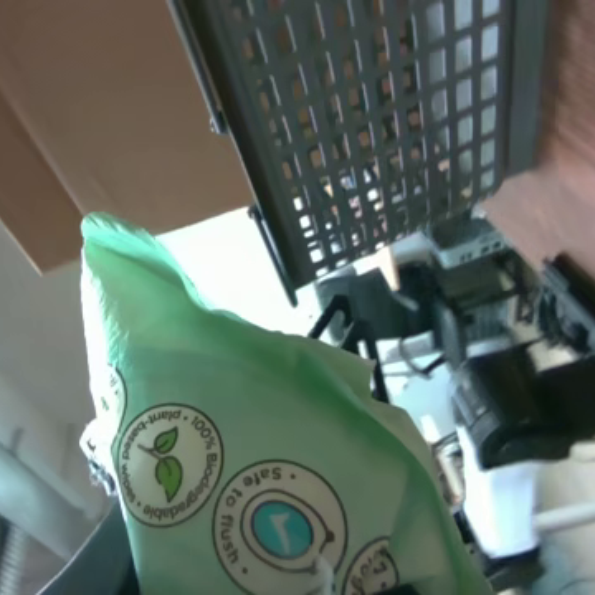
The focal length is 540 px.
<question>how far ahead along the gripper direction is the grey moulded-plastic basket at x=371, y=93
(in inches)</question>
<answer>15.2</answer>
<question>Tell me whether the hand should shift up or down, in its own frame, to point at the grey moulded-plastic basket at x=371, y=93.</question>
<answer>up</answer>
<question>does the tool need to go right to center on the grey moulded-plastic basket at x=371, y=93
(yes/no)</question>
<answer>Yes</answer>
